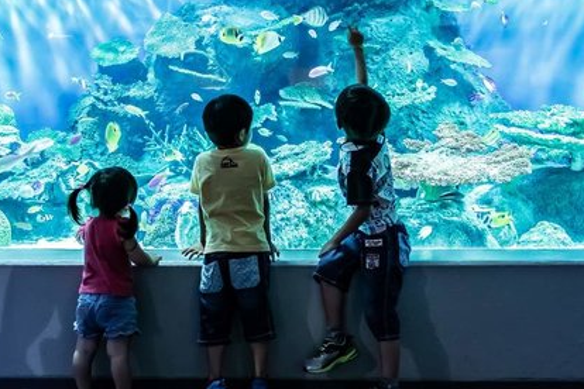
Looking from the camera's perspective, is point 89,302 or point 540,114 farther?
point 540,114

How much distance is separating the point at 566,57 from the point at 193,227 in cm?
265

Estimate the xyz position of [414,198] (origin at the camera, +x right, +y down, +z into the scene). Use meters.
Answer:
(0.79, 0.02, 4.33)

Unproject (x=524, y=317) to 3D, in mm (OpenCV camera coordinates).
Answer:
(1094, 581, 3211)

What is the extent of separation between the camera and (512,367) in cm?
320

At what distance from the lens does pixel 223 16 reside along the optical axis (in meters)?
4.48

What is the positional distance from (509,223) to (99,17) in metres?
3.10

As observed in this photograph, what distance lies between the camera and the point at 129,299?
114 inches

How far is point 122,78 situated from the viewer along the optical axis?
4.37 m

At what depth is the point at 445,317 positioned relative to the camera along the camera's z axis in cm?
318

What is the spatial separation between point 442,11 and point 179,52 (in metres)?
1.87

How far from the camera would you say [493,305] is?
3.20 meters

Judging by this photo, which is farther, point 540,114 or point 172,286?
point 540,114

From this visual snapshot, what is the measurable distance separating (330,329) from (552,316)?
1060 millimetres

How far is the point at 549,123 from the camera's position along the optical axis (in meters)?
4.31

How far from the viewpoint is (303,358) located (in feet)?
10.3

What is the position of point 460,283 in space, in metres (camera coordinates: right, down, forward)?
(0.80, 0.42, 3.18)

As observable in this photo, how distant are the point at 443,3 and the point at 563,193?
1.51 m

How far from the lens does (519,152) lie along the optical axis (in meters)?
4.26

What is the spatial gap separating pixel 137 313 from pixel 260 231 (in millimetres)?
727

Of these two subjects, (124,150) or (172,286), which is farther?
(124,150)
